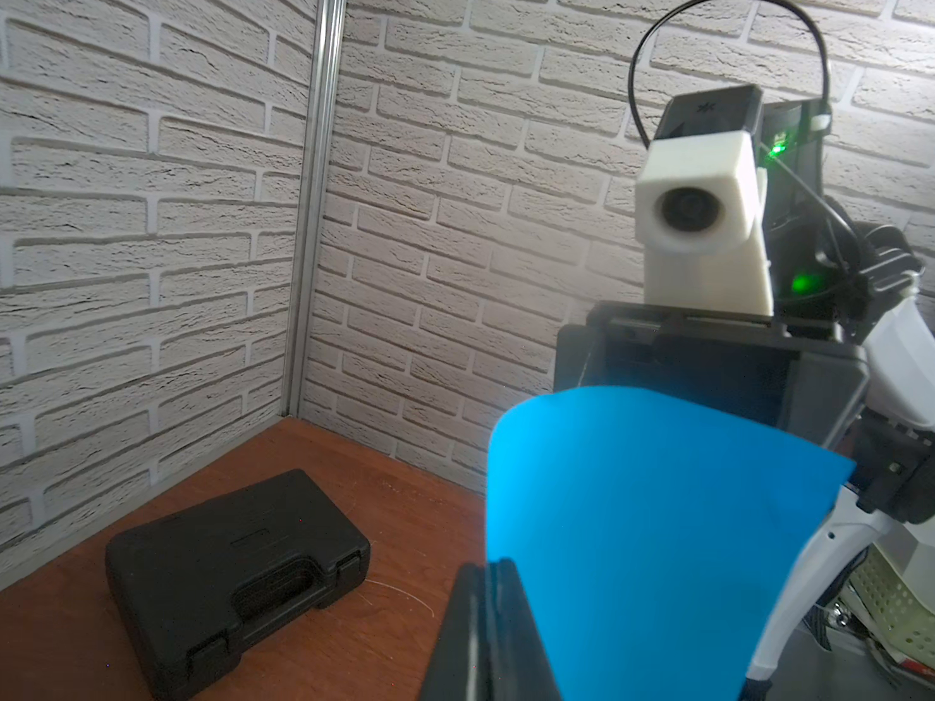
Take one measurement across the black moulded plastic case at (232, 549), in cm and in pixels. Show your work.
Physical size ≈ 17.8 cm
Endpoints: (212, 498), (267, 636)
Apparent size = √((267 - 212)² + (636 - 498)²) = 149 px
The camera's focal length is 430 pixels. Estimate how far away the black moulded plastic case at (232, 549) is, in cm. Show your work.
Depth = focal length · physical size / apparent size = 430 · 17.8 / 149 = 51.4 cm
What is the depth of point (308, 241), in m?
0.82
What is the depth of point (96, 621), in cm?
44.4
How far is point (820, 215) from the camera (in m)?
0.24
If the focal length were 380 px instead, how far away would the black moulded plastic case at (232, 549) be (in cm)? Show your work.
Depth = focal length · physical size / apparent size = 380 · 17.8 / 149 = 45.4 cm
